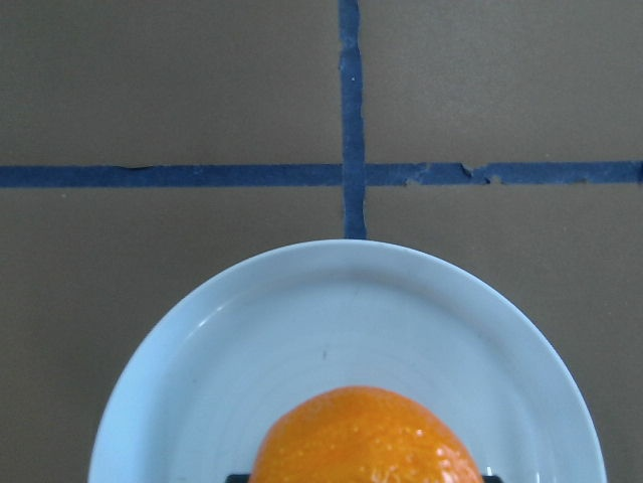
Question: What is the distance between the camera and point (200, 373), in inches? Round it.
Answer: 7 inches.

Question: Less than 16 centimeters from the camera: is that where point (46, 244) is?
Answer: No.

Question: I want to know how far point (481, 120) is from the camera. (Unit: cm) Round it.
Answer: 21 centimeters.

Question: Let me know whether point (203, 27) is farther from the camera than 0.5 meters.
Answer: No.

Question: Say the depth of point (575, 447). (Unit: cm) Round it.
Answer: 17 centimeters.

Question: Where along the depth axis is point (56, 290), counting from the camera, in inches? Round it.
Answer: 8 inches.

